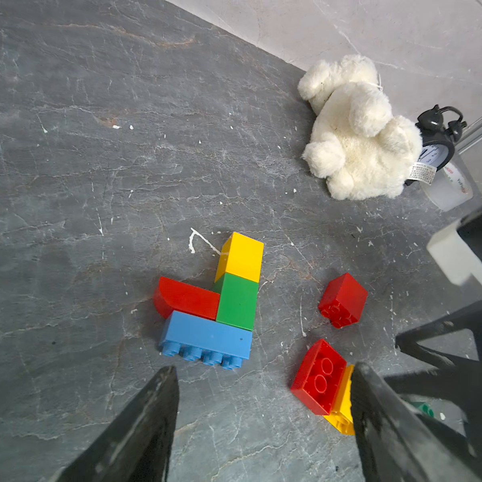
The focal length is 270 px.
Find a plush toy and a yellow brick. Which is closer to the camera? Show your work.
Plush toy: pixel (362, 151), depth ≈ 36.5 cm
Yellow brick: pixel (242, 250), depth ≈ 24.2 cm
Depths: 24.2 < 36.5
Closer: yellow brick
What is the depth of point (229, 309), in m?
0.213
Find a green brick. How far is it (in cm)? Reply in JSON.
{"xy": [237, 290], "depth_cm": 22.3}
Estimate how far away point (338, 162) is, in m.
0.349
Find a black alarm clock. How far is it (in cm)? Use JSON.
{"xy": [440, 137], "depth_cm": 43.0}
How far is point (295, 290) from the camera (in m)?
0.289
